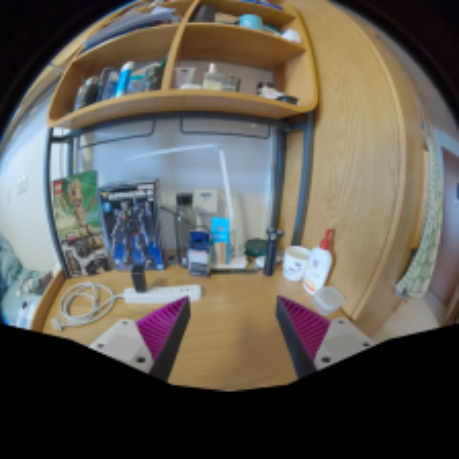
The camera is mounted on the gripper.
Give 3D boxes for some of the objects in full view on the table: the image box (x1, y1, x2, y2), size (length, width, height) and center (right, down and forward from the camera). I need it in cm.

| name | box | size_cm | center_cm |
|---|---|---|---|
| white power strip | [123, 285, 201, 303] | [22.3, 3.1, 2.8] | [-19.0, 18.6, 44.8] |

